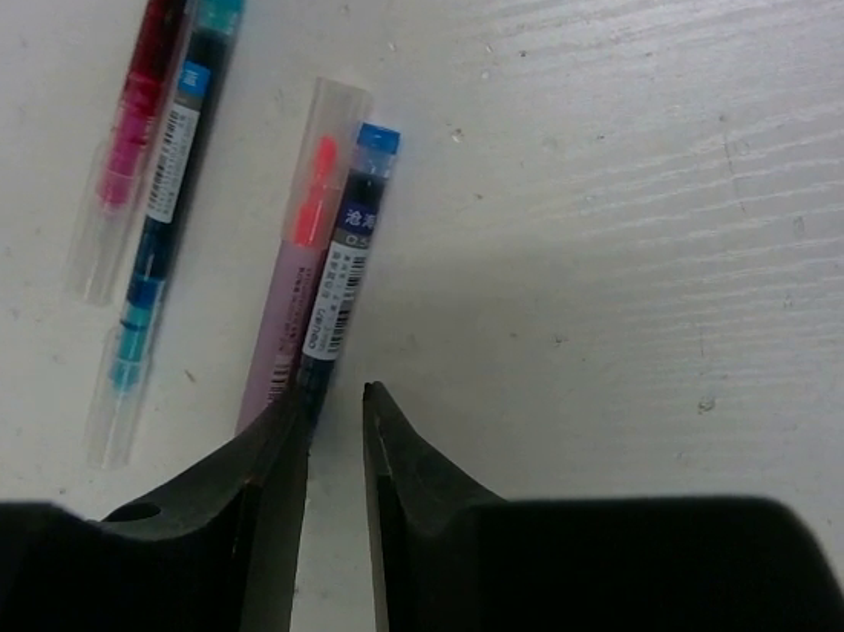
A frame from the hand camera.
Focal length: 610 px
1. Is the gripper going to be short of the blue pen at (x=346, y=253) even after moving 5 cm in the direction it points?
No.
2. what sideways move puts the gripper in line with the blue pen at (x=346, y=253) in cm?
0.3 cm to the right.
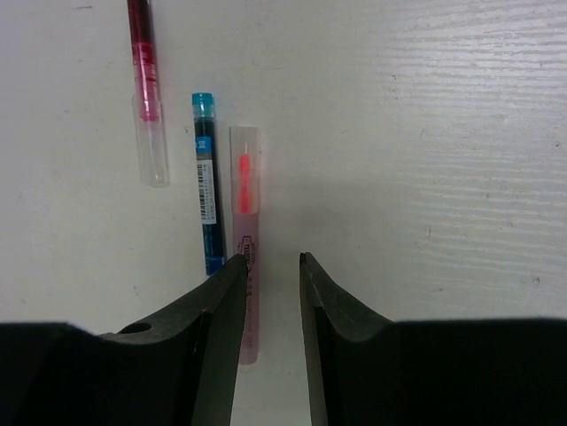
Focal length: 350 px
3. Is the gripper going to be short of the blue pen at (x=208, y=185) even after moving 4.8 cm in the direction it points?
No.
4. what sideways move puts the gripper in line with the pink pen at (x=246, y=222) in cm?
1.3 cm to the left.
